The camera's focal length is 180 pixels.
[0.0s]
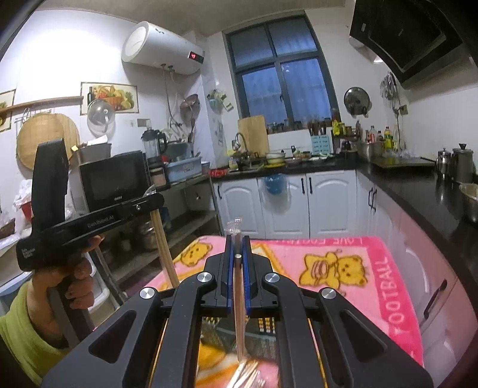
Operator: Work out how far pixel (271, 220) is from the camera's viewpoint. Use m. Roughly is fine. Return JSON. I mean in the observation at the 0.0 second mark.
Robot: {"result_m": 1.6}
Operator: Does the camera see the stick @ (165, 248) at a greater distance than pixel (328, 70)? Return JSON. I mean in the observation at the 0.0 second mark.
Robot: {"result": false}
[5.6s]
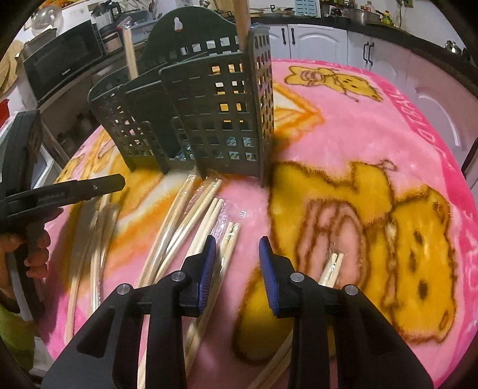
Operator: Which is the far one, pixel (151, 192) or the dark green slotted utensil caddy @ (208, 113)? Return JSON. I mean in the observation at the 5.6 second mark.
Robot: {"result": "pixel (151, 192)"}
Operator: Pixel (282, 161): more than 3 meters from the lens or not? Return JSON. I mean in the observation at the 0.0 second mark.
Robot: {"result": false}
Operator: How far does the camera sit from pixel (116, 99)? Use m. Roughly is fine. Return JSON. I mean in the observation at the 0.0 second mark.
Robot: {"result_m": 1.1}
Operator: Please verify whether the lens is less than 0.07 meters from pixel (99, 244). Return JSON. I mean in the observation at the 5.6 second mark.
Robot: {"result": false}
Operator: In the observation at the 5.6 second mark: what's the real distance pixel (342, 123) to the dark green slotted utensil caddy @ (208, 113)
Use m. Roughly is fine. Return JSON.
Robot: {"result_m": 0.2}
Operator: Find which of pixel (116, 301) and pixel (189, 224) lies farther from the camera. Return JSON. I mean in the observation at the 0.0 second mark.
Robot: {"result": "pixel (189, 224)"}
